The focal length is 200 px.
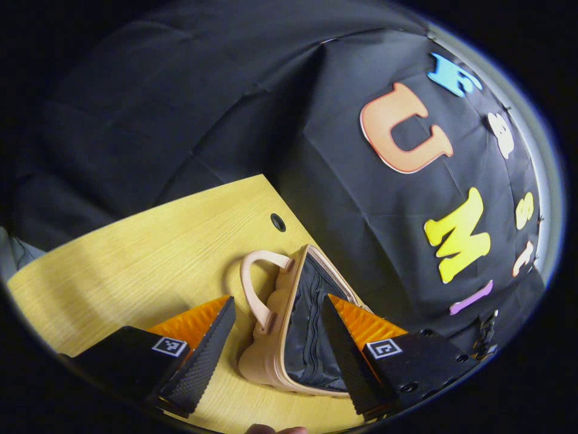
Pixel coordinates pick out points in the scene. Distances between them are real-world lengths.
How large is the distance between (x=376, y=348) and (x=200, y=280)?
189 mm

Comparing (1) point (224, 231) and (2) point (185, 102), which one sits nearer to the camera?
(1) point (224, 231)

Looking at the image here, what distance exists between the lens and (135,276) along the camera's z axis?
125 mm

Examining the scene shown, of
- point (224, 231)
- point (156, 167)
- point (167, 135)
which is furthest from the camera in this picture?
point (156, 167)

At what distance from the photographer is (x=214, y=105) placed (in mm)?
399

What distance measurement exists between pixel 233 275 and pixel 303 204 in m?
0.38

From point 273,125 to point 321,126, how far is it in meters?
0.14

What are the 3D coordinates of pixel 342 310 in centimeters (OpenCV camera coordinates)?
(3.8, 7.4, 11.6)

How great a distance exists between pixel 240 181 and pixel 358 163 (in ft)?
1.07

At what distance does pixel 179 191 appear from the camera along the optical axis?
0.59 metres

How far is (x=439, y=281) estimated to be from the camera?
1.834ft

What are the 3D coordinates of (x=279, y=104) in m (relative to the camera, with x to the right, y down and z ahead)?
(-0.024, -0.365, 0.465)

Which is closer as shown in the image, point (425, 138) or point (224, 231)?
point (224, 231)

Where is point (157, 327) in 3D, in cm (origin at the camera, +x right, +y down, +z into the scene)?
(-7.7, 7.4, 7.5)

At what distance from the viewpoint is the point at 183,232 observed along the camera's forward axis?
209 millimetres

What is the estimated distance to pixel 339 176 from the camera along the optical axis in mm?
520

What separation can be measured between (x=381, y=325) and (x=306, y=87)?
1.967 feet

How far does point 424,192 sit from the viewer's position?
0.49 metres

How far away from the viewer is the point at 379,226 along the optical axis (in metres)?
0.55

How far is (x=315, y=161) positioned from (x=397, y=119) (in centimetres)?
30.3

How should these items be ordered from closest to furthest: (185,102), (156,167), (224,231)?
(224,231) < (185,102) < (156,167)

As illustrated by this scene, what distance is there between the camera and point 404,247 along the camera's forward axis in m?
0.55

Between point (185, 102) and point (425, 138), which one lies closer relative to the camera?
point (185, 102)
